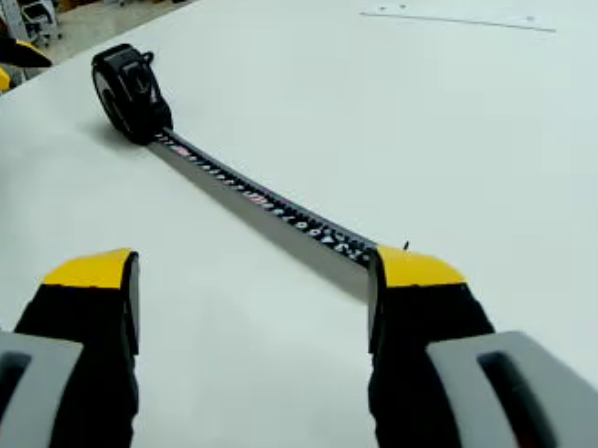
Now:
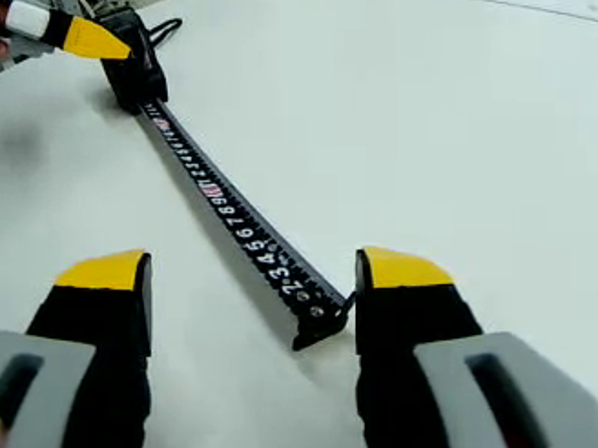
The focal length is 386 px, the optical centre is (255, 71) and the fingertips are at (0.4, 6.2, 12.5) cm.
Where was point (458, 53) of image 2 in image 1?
[419, 67]
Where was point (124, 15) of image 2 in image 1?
[130, 52]
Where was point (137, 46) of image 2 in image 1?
[146, 81]
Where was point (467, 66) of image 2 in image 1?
[430, 77]
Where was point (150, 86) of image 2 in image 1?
[156, 117]
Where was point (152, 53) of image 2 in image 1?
[156, 87]
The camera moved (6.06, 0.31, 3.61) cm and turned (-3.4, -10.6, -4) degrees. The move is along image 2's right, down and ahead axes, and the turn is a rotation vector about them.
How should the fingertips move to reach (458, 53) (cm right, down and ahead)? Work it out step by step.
Same point in image 1: (419, 67)
Lens distortion: too large to triangulate
Depth by eye ≈ 30.2 cm
Right of the camera ≈ 17.6 cm
Down from the camera ≈ -1.6 cm
Offset = (right, down, depth) − fingertips = (17.6, -1.6, 30.2) − (0.4, 6.2, 12.5) = (17.2, -7.8, 17.7) cm
Would the fingertips close on that exact spot? no
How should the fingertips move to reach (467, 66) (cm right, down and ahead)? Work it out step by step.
Same point in image 1: (430, 77)
Lens distortion: too large to triangulate
Depth by eye ≈ 27.8 cm
Right of the camera ≈ 17.1 cm
Down from the camera ≈ -0.4 cm
Offset = (right, down, depth) − fingertips = (17.1, -0.4, 27.8) − (0.4, 6.2, 12.5) = (16.7, -6.6, 15.3) cm
Would the fingertips close on that exact spot? no
